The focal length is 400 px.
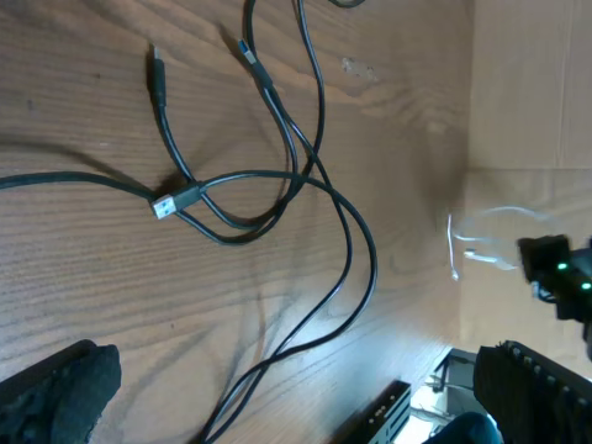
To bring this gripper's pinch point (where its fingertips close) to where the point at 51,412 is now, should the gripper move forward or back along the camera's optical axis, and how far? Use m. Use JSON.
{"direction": "back", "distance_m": 0.018}

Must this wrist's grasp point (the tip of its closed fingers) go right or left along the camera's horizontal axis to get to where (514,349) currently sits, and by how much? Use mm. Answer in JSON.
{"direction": "right", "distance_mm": 49}

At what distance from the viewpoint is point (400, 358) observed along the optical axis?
618 millimetres

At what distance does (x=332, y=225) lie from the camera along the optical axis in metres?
0.419

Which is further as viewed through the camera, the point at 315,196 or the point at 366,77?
the point at 366,77

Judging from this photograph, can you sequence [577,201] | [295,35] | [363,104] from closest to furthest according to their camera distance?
[295,35], [363,104], [577,201]

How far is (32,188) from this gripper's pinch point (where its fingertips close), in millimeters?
167

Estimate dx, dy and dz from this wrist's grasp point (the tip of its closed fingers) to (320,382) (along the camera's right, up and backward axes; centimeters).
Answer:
(2.5, -13.7, -32.8)

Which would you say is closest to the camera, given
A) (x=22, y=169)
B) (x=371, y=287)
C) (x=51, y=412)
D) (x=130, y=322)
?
(x=51, y=412)

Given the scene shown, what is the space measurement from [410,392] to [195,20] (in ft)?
1.902

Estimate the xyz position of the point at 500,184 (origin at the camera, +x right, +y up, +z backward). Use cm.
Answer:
(42.4, 7.8, -82.4)

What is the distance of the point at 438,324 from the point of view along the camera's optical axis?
770 millimetres

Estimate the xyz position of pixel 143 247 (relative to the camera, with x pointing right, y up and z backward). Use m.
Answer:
(-0.092, -0.015, -0.243)

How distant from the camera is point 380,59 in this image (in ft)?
1.582

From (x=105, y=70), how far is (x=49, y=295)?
12.1 centimetres

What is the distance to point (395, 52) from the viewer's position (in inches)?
20.23

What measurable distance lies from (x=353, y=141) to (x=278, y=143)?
0.437 ft

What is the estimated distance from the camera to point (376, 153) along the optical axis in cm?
49.2

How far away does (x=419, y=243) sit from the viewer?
2.123 feet

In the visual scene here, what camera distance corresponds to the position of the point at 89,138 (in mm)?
211

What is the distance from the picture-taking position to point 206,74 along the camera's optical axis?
271mm

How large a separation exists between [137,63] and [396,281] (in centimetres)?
45.8

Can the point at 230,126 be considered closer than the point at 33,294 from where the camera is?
No

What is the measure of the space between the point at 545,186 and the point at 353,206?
1.755ft

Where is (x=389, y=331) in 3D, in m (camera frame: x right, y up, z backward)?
(0.133, -0.156, -0.571)

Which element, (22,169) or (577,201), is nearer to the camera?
(22,169)

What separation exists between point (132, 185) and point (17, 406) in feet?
0.589
